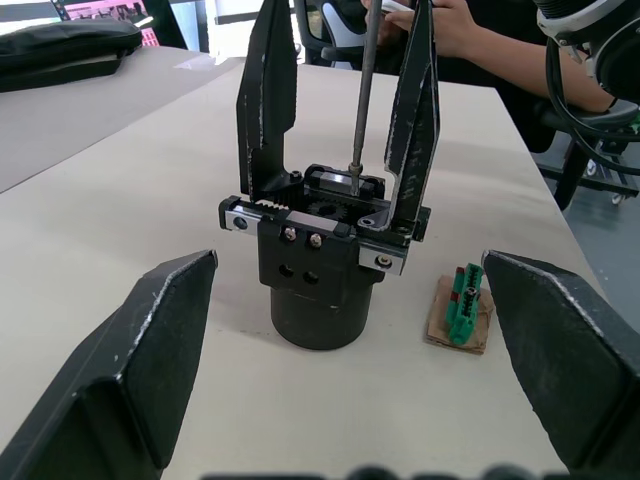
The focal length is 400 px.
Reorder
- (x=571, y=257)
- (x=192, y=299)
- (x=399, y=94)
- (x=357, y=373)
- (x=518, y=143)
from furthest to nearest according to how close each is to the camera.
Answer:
(x=518, y=143) > (x=571, y=257) > (x=357, y=373) > (x=399, y=94) > (x=192, y=299)

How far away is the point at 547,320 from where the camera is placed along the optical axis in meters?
0.074

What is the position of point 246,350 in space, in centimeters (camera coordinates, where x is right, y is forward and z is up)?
(-3.3, 17.6, -5.0)

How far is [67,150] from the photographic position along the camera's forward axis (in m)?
0.335

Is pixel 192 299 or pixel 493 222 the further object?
pixel 493 222

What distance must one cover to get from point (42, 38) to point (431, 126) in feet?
1.922

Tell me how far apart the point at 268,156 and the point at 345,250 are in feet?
0.169

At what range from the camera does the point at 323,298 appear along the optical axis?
15.1 cm

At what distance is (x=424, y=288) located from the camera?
215 millimetres

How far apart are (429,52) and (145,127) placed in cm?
34.9

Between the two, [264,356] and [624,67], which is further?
[624,67]

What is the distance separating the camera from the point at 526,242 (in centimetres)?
25.4

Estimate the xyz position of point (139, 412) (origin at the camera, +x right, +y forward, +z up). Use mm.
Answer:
(-29, 62, -28)

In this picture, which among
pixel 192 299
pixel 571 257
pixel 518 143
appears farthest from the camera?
pixel 518 143

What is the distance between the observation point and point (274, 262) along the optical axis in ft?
0.494

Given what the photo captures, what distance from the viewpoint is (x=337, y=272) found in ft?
0.462

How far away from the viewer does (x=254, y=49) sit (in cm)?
12.9

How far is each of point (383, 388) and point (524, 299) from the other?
97 millimetres

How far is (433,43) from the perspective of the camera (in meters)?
0.114

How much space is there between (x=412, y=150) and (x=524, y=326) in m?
0.068

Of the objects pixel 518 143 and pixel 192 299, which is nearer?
pixel 192 299

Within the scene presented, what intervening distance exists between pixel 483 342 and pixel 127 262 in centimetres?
19.1

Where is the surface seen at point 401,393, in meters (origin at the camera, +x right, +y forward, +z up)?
(0.033, 0.161, -0.064)
